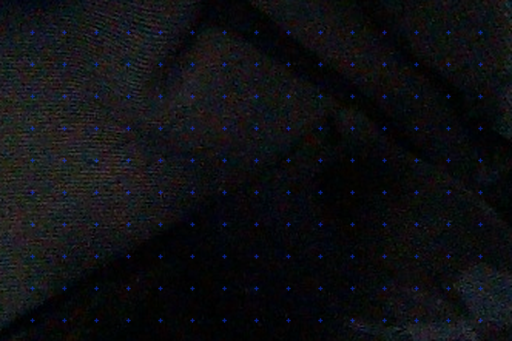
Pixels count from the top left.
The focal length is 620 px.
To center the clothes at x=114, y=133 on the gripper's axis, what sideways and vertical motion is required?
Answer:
Left: 1.4 in and up: 1.0 in
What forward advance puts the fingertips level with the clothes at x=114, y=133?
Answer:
0.2 in
